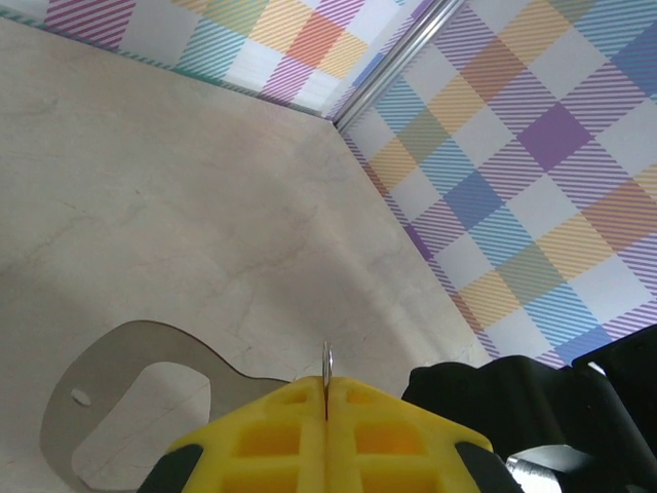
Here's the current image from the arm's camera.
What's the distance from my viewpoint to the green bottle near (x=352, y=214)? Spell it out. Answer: no green bottle in this image
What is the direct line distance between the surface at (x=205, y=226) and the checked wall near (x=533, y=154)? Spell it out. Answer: sixty-one centimetres
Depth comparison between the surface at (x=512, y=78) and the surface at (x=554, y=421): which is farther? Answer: the surface at (x=512, y=78)
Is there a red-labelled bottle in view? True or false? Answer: false
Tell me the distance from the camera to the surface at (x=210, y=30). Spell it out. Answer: sixty centimetres
